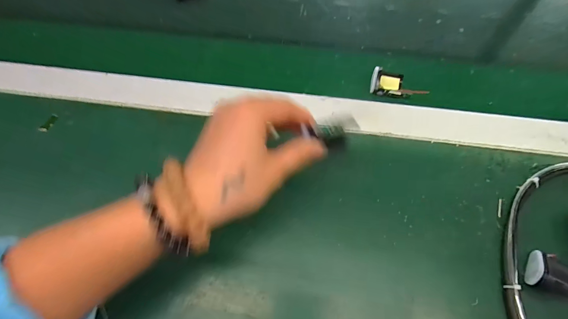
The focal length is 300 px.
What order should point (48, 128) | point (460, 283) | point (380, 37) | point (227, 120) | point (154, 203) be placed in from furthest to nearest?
point (380, 37), point (48, 128), point (460, 283), point (227, 120), point (154, 203)

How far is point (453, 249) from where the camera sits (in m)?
0.307

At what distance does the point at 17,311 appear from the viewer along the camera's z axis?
0.586 ft

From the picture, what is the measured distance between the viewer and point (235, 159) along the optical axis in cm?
21.9

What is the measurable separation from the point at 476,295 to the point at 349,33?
14.92 inches

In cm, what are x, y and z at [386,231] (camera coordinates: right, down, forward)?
(10.6, 7.5, 31.5)

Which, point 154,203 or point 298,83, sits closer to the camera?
point 154,203

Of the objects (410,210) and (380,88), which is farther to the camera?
(380,88)

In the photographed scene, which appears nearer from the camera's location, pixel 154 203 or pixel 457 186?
pixel 154 203

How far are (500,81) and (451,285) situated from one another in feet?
0.979

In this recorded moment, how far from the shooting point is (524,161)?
352 millimetres

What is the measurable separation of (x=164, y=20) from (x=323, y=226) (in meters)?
0.418

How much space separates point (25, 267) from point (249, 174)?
0.148 m

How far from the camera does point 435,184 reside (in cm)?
34.1

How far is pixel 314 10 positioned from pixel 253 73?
16.1 cm

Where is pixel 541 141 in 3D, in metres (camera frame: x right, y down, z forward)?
(0.313, -0.022, 0.368)

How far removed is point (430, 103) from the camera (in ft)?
1.314

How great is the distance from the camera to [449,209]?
32.8 centimetres

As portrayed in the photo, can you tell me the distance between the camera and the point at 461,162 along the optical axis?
1.158 ft

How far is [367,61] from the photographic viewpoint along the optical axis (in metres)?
0.432

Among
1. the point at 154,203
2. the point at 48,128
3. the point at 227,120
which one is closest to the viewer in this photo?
the point at 154,203

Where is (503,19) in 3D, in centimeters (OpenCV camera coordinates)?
(35.6, -22.8, 49.0)

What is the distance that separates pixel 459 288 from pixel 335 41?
1.175 ft
